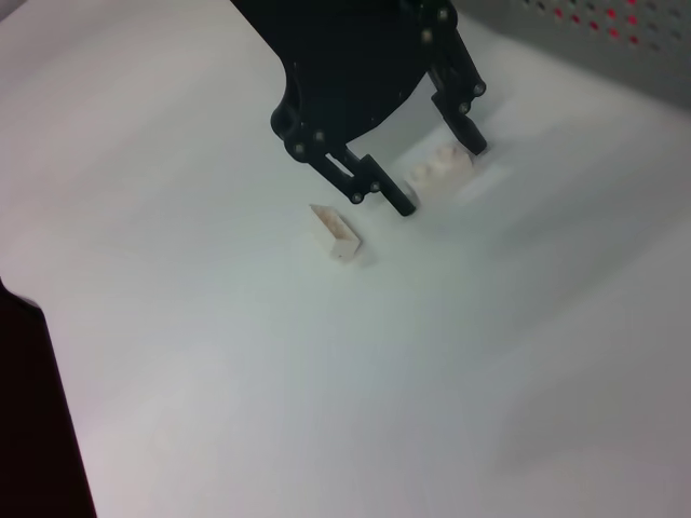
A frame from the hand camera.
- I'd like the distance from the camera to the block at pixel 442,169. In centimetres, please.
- 33 cm
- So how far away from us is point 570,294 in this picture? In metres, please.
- 0.27 m
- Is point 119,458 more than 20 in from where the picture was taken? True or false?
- false
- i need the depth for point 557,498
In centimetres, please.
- 23 cm
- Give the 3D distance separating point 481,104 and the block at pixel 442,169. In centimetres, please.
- 4 cm
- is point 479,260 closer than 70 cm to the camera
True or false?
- true
